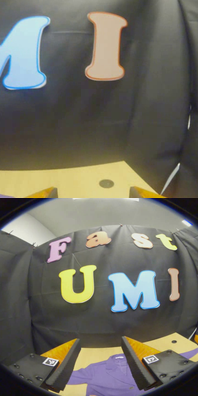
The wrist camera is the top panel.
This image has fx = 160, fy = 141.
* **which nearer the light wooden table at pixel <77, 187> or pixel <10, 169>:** The light wooden table at pixel <77, 187>
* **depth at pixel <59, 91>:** 0.526 meters
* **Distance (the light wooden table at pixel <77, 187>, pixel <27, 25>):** 0.692 meters
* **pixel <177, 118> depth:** 0.612 meters
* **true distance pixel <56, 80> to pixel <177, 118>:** 0.533 meters
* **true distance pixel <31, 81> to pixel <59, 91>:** 0.109 meters
